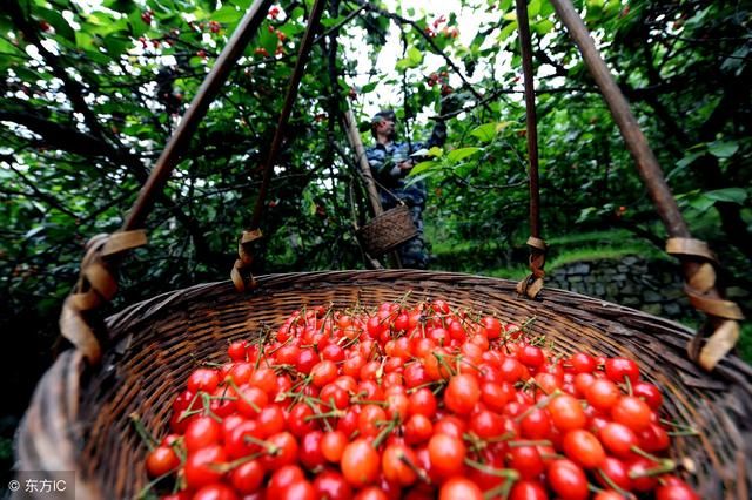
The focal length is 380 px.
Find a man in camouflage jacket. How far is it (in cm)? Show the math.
Location: (395, 180)
Edges: (390, 110), (416, 268)
Size in pixels = sqrt((416 - 390)**2 + (268 - 110)**2) = 160 px
True size ~ 122.0 cm
Distance from the camera = focal length * true size / size in pixels = 380 * 122.0 / 160 = 289.8 cm
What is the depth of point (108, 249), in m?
0.873
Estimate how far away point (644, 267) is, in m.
3.345
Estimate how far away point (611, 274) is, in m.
3.490
